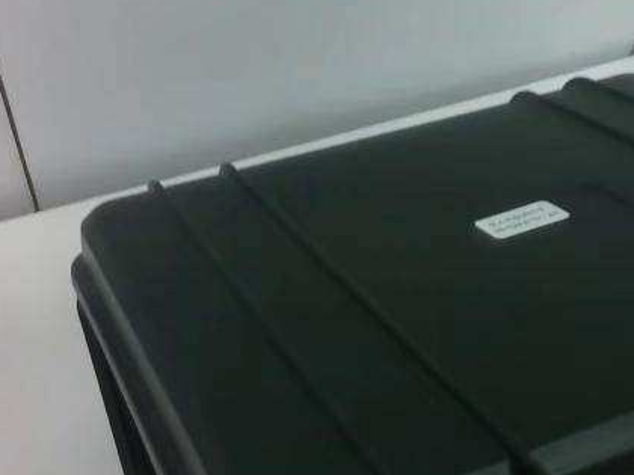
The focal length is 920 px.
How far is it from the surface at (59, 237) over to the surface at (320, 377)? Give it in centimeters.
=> The distance is about 25.5 cm.
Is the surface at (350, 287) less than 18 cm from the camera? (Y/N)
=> N
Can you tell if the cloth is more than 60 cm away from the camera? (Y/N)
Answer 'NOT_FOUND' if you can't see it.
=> NOT_FOUND
